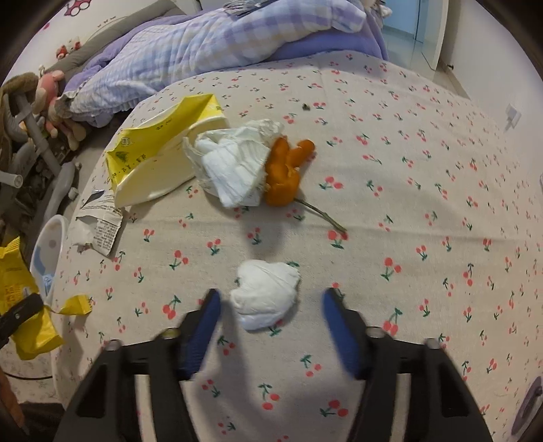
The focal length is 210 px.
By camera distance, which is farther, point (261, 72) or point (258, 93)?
point (261, 72)

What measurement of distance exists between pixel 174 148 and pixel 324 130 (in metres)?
0.14

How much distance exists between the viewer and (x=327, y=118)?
0.18 metres

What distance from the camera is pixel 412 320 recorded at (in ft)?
0.36

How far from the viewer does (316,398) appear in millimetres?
98

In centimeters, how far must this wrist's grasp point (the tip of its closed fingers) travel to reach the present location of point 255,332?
2.6

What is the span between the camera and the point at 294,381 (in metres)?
0.10

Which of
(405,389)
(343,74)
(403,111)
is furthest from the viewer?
(343,74)

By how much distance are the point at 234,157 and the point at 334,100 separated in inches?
6.75

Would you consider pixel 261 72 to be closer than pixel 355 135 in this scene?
No

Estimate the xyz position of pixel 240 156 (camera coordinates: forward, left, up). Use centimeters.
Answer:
(10.7, 1.8, 4.5)

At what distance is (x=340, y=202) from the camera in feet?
0.47

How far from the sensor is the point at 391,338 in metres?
0.07

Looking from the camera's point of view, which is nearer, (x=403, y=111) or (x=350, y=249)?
(x=350, y=249)

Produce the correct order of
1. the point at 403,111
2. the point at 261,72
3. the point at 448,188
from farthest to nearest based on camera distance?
the point at 261,72, the point at 403,111, the point at 448,188

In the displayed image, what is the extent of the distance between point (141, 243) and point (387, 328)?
19.8 centimetres

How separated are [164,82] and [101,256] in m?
0.47

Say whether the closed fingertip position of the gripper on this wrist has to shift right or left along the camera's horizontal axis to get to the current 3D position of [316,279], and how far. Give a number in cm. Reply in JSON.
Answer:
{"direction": "right", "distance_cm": 2.6}

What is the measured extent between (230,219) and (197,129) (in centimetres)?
8.4

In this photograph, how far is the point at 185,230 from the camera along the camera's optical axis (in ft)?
0.51

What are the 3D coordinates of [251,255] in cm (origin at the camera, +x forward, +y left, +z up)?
(13.8, 1.4, -1.1)

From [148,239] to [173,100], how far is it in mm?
254

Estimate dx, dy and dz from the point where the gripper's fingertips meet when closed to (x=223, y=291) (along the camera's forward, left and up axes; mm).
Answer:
(3, 33, 3)

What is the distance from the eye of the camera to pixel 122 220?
6.71 inches

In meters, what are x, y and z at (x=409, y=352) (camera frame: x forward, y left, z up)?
(0.064, -0.056, -0.047)

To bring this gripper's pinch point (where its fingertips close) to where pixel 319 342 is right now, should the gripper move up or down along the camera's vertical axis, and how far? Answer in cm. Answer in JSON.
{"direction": "down", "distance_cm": 2.5}

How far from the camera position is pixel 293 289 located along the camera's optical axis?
0.381ft
